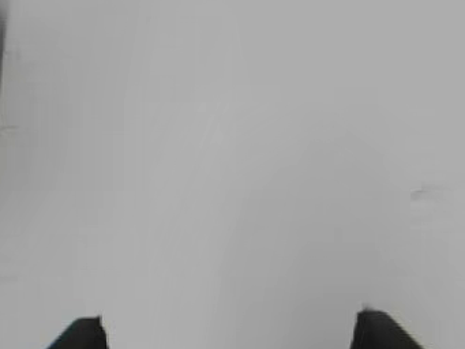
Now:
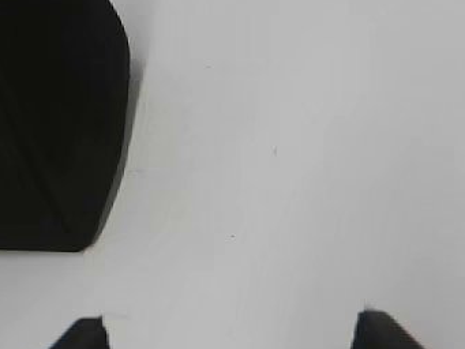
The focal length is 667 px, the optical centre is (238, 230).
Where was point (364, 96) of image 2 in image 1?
[242, 30]
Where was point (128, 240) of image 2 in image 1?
[6, 200]
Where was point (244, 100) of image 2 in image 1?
[118, 44]
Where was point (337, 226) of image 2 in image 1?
[227, 162]
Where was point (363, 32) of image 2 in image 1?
out of view
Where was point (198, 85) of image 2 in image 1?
[67, 33]
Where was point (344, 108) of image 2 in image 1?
[222, 44]
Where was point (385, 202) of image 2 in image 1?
[273, 133]
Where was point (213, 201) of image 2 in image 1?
[95, 150]
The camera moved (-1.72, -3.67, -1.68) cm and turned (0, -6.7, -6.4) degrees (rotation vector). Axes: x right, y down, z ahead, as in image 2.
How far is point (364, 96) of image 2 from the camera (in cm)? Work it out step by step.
Match in image 1: (242, 30)
Lens distortion: small
Without the rotation = (242, 30) rotated by (0, 6.7, 6.4) degrees = (343, 34)
Parallax in y = 34 − 96 = -62 px
Pixels from centre = 34 − 230 = -196 px
Depth = (focal length × move down − pixels from centre × move ahead) / parallax = (667 × (-3.67) − (-196) × (-1.68)) / (-62) = (-2447.89 − 329.28) / (-62) = -2777.17 / (-62) = 44.8 cm
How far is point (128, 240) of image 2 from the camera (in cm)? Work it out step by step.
Match in image 1: (6, 200)
Lens distortion: small
Without the rotation = (6, 200) rotated by (0, 6.7, 6.4) degrees = (95, 180)
Parallax in y = 180 − 240 = -60 px
Pixels from centre = 180 − 230 = -50 px
Depth = (focal length × move down − pixels from centre × move ahead) / parallax = (667 × (-3.67) − (-50) × (-1.68)) / (-60) = (-2447.89 − 84) / (-60) = -2531.89 / (-60) = 42.2 cm
